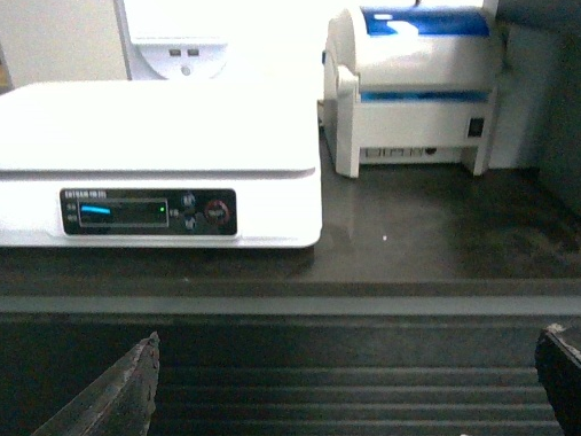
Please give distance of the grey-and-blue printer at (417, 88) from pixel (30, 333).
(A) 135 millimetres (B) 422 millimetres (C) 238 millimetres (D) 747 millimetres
B
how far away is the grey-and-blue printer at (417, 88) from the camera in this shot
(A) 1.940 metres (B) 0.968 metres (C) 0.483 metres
C
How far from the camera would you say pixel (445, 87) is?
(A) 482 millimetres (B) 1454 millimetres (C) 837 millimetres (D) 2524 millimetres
A
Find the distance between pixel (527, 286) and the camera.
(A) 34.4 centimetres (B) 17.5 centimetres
A
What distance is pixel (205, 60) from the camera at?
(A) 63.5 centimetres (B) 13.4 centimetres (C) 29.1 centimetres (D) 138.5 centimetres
A
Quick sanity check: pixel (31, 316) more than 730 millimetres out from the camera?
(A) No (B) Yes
A
